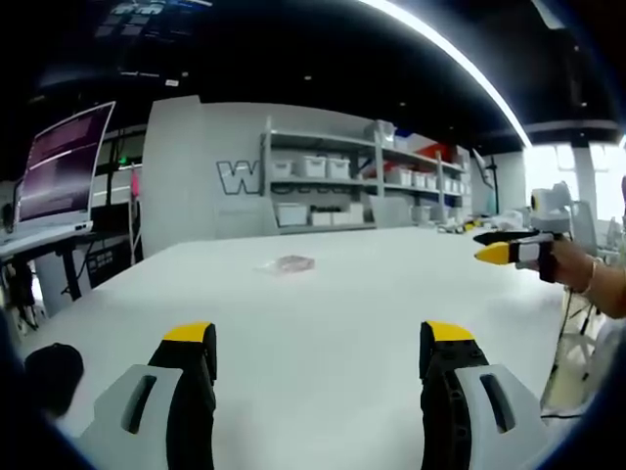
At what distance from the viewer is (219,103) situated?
94.75 inches

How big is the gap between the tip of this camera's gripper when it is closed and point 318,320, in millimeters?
127

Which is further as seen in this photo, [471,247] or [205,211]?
[205,211]

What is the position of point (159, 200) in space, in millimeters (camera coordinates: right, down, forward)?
(-2070, -468, 2163)

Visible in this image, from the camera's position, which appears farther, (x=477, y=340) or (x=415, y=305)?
(x=415, y=305)

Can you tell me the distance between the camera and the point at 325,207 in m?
3.221

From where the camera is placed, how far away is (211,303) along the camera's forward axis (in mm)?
277

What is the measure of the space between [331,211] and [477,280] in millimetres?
2678

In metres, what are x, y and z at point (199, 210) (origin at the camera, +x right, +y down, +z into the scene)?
(-1.582, -0.345, 2.486)

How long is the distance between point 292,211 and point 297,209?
0.077 metres

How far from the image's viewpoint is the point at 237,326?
21.8 cm

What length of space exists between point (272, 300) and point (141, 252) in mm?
2771

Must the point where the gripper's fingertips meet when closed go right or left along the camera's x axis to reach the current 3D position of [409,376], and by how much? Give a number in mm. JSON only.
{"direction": "right", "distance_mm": 78}

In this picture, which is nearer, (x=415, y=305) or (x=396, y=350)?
(x=396, y=350)

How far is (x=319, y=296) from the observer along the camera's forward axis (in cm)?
31.6

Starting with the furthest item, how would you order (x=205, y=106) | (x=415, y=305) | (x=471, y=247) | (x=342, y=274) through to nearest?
1. (x=205, y=106)
2. (x=471, y=247)
3. (x=342, y=274)
4. (x=415, y=305)

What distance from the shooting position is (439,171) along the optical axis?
9.907 ft

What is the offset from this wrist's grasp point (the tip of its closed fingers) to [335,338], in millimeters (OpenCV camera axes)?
(22, 57, 73)

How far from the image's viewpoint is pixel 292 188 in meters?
2.988

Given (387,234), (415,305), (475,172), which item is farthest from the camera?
(475,172)

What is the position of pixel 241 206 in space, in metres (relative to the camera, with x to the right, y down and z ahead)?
(-0.531, -0.208, 1.400)

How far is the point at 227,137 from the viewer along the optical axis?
8.363 feet

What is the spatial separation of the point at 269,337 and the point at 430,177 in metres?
3.832

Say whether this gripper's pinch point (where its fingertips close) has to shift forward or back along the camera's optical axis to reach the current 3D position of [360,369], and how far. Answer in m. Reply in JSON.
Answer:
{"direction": "forward", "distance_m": 0.021}

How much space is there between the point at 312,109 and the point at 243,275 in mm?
3389

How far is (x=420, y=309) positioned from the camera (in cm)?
23.9

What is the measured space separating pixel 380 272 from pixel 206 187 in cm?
274.5
